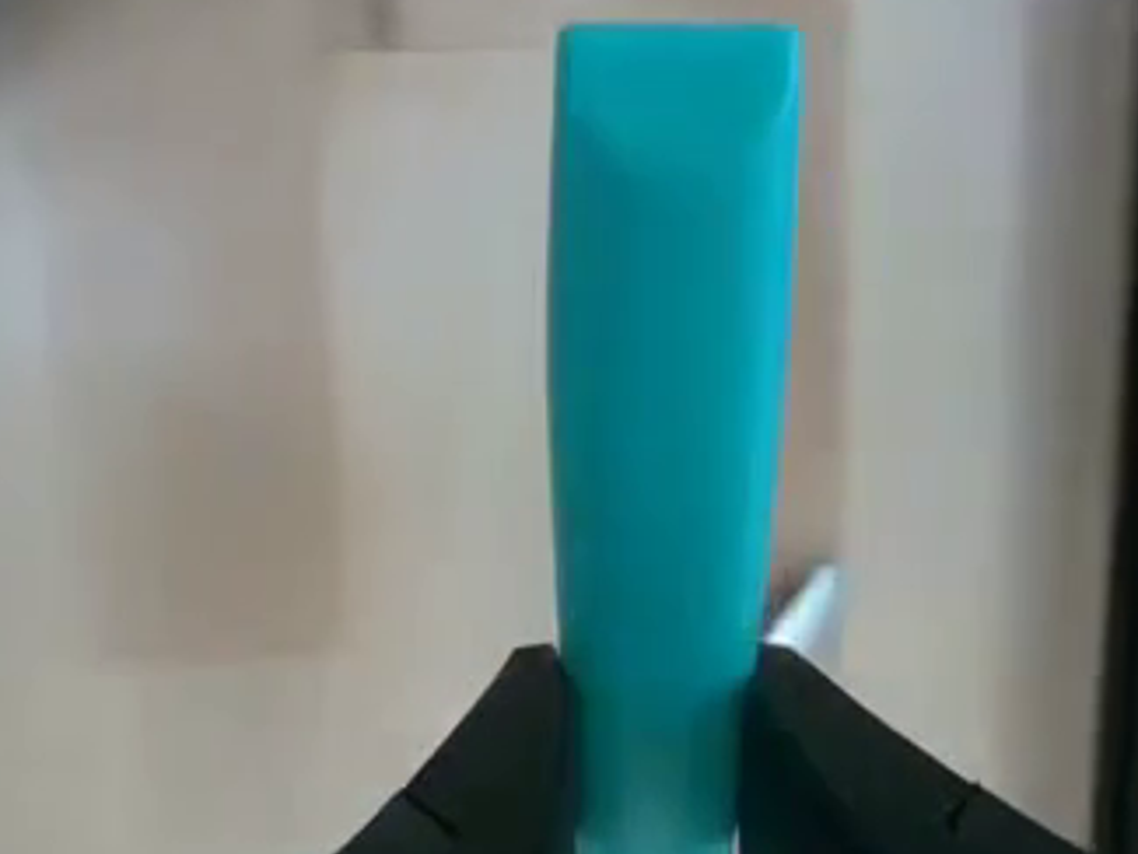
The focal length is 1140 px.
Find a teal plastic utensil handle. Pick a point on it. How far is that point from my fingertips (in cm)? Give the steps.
Where the fingertips would meet: pixel (679, 708), depth: about 10.9 cm
Teal plastic utensil handle: pixel (681, 96), depth: about 7.3 cm
Ahead = object depth - fingertip depth = 7.3 - 10.9 = -3.6 cm
Right of the fingertips: about -0.3 cm
Down from the fingertips: about -4.5 cm
Straight-line distance = sqrt(ahead^2 + right^2 + down^2) = sqrt((-3.6)^2 + (-0.3)^2 + (-4.5)^2) = 5.8 cm
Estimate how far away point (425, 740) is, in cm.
20.2
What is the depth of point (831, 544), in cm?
20.9
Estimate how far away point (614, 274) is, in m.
0.076
